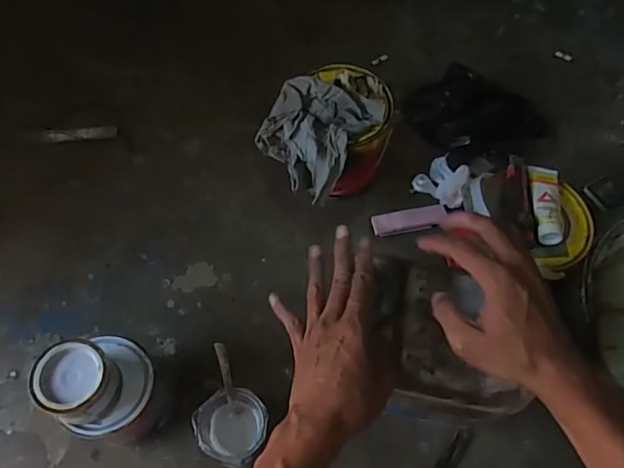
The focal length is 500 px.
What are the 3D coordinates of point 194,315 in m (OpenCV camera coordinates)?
(-0.168, 0.116, 0.715)

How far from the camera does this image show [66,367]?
49.8 centimetres

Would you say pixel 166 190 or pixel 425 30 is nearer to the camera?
pixel 166 190

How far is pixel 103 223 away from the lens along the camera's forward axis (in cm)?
76.4

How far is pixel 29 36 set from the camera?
888 millimetres

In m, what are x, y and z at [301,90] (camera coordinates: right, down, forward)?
(-0.015, -0.197, 0.687)

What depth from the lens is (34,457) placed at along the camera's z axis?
2.020ft

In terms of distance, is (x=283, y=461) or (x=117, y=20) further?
(x=117, y=20)

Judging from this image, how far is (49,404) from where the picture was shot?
1.553ft

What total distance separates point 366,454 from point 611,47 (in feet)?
2.999

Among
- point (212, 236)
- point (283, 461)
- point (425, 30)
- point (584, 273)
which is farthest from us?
point (425, 30)

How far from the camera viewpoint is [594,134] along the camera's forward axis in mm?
898

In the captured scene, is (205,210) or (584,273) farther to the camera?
(205,210)

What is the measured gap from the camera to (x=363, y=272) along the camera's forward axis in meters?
0.471

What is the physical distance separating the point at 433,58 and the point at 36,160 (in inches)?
28.47

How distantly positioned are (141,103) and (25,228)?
0.281m

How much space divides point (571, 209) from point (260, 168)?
18.26 inches

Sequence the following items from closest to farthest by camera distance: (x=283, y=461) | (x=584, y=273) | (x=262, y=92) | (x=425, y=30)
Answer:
1. (x=283, y=461)
2. (x=584, y=273)
3. (x=262, y=92)
4. (x=425, y=30)

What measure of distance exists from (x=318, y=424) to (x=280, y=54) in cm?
71.9

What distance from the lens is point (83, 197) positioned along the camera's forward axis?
77.8 cm

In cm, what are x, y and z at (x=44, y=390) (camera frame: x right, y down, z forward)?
(-26.0, 15.1, 48.6)

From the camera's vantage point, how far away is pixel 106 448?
2.048 feet

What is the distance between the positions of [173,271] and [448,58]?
2.092ft
